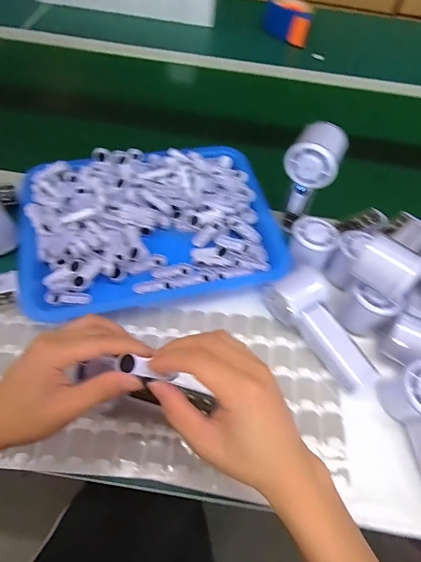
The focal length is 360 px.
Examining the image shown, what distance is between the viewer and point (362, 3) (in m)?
1.826

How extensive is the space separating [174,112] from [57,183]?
2.542 feet

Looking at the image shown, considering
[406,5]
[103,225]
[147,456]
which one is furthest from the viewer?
[406,5]

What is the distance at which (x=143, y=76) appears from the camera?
0.978 m

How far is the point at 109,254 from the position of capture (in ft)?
1.507

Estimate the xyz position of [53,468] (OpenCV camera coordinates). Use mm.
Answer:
(-152, 182, 349)

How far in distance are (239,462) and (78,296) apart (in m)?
0.294

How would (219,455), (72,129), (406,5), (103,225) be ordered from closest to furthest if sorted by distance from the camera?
1. (219,455)
2. (103,225)
3. (72,129)
4. (406,5)

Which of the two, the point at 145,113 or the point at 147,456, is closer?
the point at 147,456

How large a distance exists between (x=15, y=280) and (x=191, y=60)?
29.56 inches

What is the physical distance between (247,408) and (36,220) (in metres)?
0.382

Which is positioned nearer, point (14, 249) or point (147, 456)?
point (147, 456)

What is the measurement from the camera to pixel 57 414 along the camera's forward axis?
262 mm

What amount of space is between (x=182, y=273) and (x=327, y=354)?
0.206 m

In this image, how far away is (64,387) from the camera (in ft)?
0.868

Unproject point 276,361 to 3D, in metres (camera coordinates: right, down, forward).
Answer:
(0.078, 0.095, 0.426)

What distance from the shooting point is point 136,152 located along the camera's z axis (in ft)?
1.780

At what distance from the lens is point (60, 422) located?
0.873 ft

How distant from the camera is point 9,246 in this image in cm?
47.9

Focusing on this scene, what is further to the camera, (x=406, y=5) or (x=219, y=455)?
(x=406, y=5)

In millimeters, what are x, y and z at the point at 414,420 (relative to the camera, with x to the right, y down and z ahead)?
(210, 144, 372)

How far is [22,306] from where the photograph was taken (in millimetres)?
441

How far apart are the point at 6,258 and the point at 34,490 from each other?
70.2 centimetres
